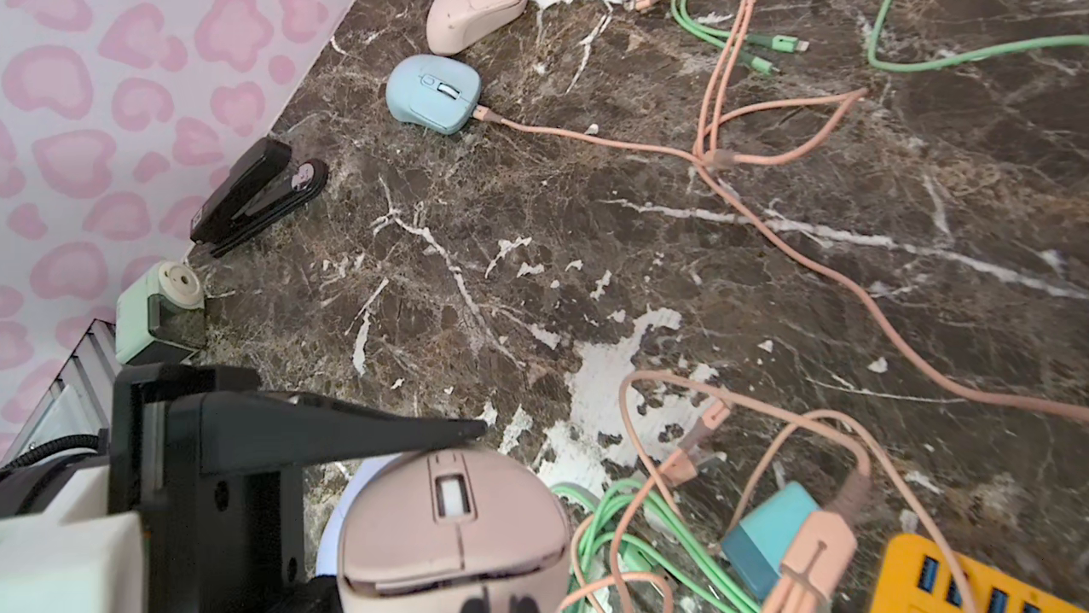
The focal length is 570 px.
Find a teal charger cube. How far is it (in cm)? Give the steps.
Location: (757, 541)
Endpoints: (738, 574), (813, 499)
Size in pixels = √((813 - 738)² + (574 - 499)²) = 106 px
True size ≈ 4.6 cm
Depth = focal length · true size / size in pixels = 570 · 4.6 / 106 = 24.7 cm
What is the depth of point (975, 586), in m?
0.227
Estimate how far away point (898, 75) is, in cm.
34.1
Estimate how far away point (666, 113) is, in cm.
40.7
